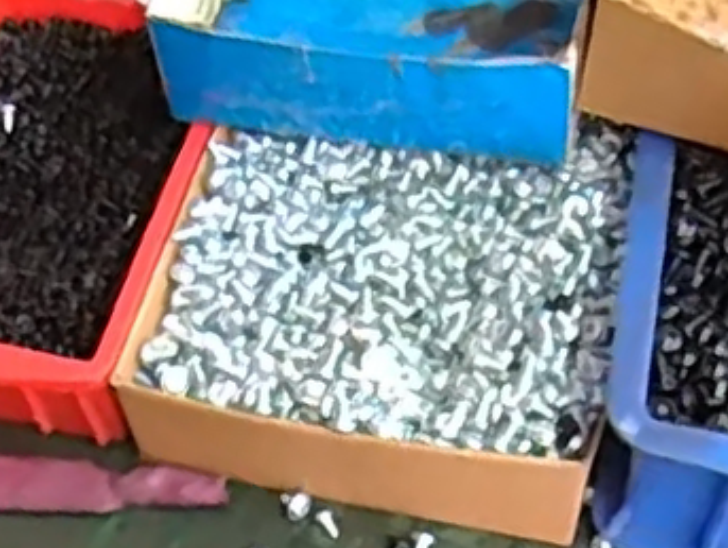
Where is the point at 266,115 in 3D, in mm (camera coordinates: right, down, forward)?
(-38, -61, 462)

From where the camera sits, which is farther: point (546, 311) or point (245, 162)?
point (245, 162)

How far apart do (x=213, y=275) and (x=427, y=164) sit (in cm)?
9.4

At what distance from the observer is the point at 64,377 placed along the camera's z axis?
1.329 feet

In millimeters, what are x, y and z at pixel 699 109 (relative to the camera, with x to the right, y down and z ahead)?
(107, -53, 384)

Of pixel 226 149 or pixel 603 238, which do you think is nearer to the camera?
pixel 603 238

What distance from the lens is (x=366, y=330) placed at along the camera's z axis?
416 millimetres

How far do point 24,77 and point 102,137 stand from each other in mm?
45

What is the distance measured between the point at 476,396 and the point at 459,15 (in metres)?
0.174

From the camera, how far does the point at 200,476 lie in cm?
42.8

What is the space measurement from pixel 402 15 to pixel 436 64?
0.100m

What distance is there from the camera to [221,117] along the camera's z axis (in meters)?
0.471

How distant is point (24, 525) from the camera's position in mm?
429

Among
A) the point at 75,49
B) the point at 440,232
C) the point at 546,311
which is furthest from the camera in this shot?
the point at 75,49

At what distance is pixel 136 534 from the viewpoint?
0.428m

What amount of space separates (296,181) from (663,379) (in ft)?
0.529

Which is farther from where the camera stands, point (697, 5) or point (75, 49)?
point (75, 49)

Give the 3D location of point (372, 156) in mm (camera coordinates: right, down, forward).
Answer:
(3, -46, 465)

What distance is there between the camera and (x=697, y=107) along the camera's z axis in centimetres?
38.3

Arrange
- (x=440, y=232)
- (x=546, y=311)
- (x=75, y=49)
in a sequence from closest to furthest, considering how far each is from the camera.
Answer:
1. (x=546, y=311)
2. (x=440, y=232)
3. (x=75, y=49)

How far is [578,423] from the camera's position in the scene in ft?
1.264

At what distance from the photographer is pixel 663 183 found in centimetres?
40.7

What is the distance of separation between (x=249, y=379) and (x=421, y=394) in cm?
5.8
